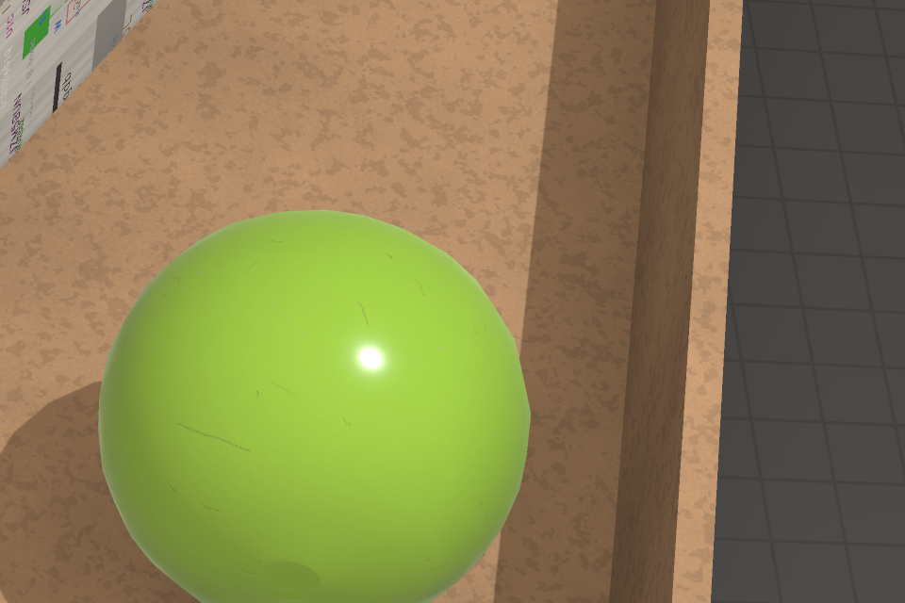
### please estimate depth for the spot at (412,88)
73.6 centimetres

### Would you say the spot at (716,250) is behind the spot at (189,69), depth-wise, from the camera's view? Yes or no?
no

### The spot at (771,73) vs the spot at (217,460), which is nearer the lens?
the spot at (217,460)

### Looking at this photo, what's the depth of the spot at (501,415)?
59.9 centimetres

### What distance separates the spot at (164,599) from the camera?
63.6 centimetres

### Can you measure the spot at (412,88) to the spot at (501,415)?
15.4 centimetres

